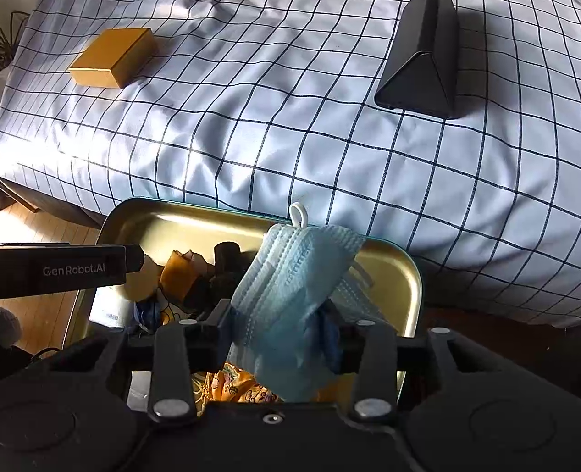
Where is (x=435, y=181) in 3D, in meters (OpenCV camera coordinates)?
(0.108, -0.040, 0.236)

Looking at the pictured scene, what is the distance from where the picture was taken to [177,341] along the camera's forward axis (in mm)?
82

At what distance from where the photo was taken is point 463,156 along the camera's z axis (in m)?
0.231

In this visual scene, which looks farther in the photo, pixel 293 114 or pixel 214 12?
pixel 214 12

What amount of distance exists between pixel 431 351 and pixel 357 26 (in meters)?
0.371

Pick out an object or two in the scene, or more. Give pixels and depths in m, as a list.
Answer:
- face mask (294, 290): 0.118 m

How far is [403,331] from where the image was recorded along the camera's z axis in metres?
0.240

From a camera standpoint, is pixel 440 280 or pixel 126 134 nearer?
pixel 440 280

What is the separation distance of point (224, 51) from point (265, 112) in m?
0.129

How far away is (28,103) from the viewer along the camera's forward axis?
0.400 meters

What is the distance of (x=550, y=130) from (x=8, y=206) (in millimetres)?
1365

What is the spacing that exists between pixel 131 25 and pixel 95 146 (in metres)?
0.228

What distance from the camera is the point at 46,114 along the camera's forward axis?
14.51 inches

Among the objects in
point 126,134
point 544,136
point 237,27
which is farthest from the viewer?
point 237,27

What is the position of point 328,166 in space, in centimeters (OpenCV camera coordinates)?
(2.9, -5.4, 26.0)

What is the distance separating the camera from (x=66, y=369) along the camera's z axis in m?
0.065

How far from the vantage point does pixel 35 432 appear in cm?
4.0

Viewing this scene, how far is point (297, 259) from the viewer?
12.4 cm
